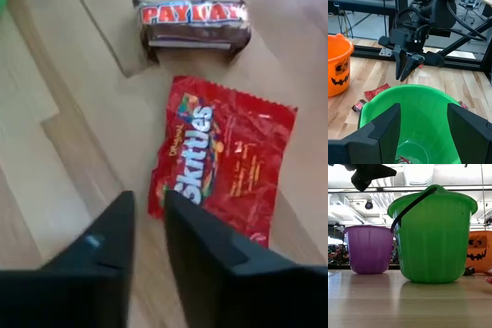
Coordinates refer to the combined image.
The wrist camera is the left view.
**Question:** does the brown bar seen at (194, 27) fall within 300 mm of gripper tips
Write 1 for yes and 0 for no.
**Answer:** 1

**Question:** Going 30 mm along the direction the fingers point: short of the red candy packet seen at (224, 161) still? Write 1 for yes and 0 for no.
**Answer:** 1

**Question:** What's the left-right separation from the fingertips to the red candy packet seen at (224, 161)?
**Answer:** right 39 mm

